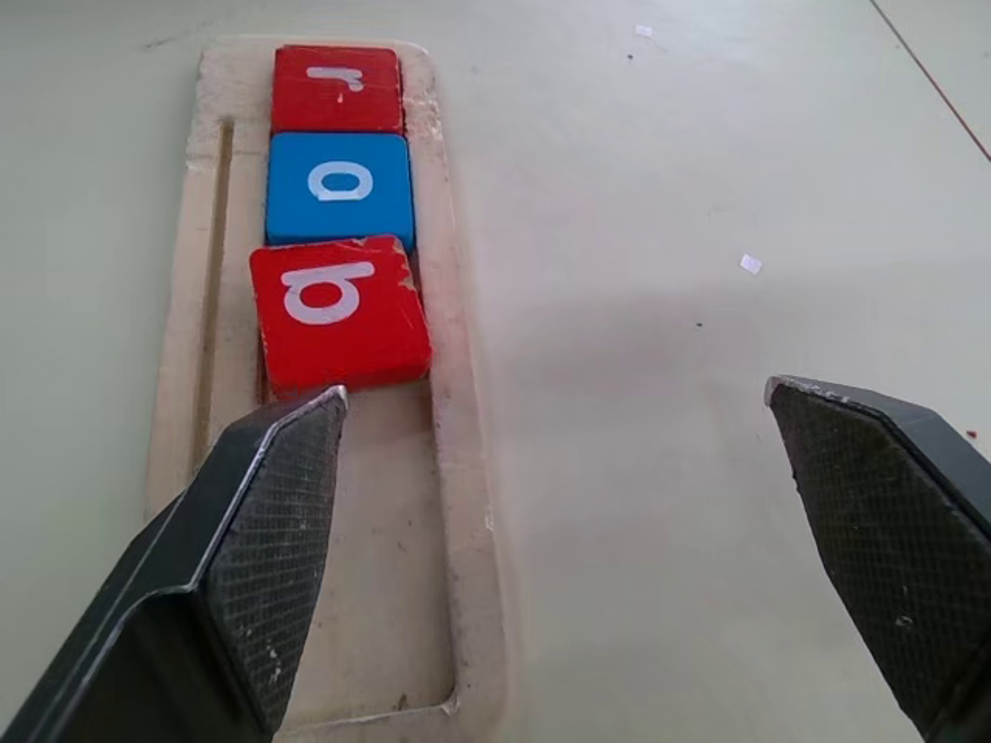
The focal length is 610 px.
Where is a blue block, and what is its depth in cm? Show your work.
Position in the image: (338, 186)
Opposite edges: (267, 187), (411, 193)
Size in the image = √((411 − 267)² + (193 − 187)²) = 144 px
Real size ≈ 3.2 cm
Distance = focal length × real size / size in the image = 610 × 3.2 / 144 = 13.6 cm
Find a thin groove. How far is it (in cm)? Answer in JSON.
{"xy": [945, 99], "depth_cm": 19.7}
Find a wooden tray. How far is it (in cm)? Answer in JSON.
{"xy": [404, 658], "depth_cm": 9.9}
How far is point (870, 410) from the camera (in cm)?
7.6
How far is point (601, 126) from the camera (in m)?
0.171
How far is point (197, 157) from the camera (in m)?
0.141
